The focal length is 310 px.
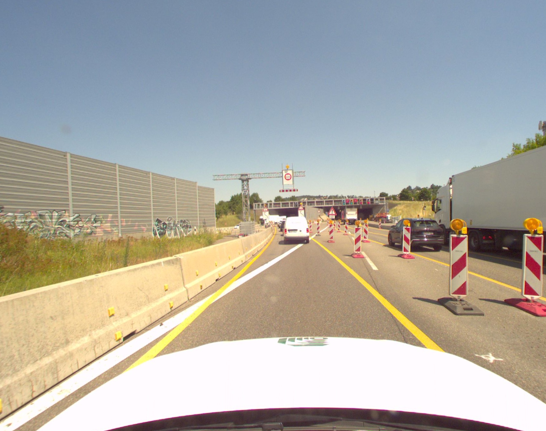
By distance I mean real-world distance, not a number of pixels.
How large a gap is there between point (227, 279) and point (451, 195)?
14.5 metres

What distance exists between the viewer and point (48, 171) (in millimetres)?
18156

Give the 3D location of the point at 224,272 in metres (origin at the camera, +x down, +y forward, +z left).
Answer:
(1.64, 9.02, 1.37)

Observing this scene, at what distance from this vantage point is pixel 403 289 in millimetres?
6502

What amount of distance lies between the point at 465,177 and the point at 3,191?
22.6m

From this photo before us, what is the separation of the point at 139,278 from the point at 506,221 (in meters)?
13.4

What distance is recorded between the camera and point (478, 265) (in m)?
9.57

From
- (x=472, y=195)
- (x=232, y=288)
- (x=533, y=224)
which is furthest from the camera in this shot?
(x=472, y=195)

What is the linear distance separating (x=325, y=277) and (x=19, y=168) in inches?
664

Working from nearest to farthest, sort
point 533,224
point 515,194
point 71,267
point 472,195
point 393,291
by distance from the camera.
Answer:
1. point 393,291
2. point 71,267
3. point 533,224
4. point 515,194
5. point 472,195

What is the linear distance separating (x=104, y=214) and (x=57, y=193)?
3.63m

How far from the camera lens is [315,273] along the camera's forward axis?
8.80 m

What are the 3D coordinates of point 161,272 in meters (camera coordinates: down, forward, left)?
(0.98, 5.49, 1.89)

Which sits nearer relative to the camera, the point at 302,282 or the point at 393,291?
the point at 393,291

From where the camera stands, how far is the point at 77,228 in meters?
19.9

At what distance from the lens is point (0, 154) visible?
620 inches

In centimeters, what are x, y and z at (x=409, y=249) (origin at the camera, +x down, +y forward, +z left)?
(141, 1237, -574)

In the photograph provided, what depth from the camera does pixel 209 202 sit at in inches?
1470

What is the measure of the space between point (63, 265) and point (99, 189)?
1371cm

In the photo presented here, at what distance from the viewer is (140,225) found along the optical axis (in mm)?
25622

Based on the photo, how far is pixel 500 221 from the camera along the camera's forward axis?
12.1 meters

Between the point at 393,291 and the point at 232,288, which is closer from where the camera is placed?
the point at 393,291
